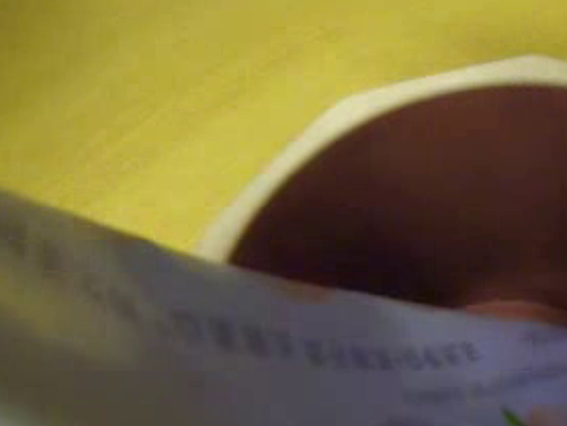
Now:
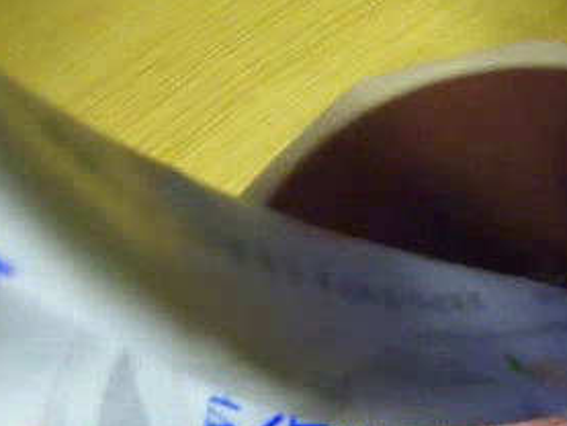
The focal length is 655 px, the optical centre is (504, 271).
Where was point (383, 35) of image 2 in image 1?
[304, 81]
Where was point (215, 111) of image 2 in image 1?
[175, 138]
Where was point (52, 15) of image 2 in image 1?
[44, 61]
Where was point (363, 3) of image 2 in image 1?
[291, 56]
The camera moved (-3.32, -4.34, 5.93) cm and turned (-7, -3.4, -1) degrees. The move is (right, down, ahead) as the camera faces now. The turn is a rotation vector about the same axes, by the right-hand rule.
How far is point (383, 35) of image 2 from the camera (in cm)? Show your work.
In image 1: (304, 81)
Lens distortion: too large to triangulate
Depth: about 23.7 cm
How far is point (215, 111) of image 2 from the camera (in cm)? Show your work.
In image 1: (175, 138)
Lens distortion: too large to triangulate
Depth: about 23.0 cm
